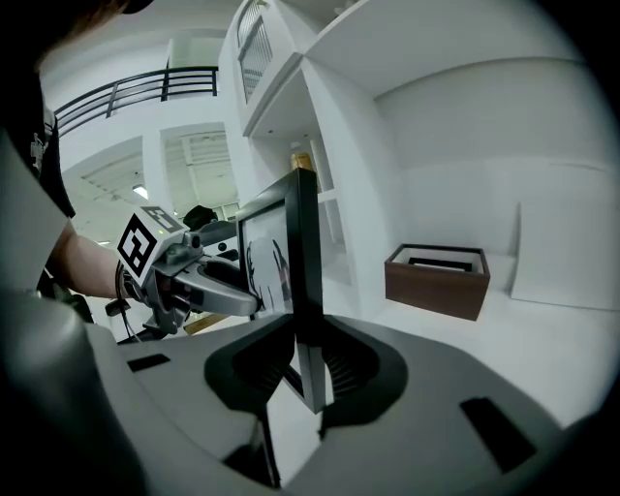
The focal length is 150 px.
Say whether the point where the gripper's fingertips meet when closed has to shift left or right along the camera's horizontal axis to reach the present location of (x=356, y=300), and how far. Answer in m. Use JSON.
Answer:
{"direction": "right", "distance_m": 0.090}

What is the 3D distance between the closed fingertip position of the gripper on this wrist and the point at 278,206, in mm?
87

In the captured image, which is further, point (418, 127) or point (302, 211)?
point (418, 127)

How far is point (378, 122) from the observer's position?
0.891 feet

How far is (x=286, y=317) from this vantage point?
0.332 feet

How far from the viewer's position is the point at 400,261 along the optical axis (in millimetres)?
331

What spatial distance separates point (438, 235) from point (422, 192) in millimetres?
116

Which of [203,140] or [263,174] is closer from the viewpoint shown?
[263,174]

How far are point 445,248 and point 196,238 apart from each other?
49.4 centimetres

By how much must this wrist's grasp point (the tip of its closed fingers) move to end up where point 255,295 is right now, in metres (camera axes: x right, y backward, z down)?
(-0.056, -0.047, 0.003)

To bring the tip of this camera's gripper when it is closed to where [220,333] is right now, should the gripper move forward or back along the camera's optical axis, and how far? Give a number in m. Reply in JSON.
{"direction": "back", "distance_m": 0.038}

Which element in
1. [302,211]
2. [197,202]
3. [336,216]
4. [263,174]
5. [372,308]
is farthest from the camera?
[197,202]

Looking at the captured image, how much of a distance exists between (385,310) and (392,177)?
307mm

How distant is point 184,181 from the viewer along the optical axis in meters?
2.438

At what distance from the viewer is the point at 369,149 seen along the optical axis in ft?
0.793

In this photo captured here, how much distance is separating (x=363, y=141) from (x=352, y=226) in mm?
166

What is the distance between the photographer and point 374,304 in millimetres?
284

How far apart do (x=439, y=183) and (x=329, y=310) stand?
396mm

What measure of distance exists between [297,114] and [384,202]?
0.310 m

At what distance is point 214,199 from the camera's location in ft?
10.517

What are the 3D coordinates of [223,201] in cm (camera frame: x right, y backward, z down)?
(-240.8, -359.6, -120.1)

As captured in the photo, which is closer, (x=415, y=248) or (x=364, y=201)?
(x=364, y=201)

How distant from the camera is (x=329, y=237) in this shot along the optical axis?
1.845ft

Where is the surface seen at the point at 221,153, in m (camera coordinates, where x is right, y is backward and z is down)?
(-1.896, -2.519, -1.951)

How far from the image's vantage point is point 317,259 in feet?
0.331

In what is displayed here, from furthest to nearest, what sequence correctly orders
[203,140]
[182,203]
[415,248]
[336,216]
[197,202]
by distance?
[197,202] > [182,203] > [203,140] > [336,216] > [415,248]

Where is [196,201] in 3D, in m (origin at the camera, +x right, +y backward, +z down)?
(-2.679, -2.836, -1.043)
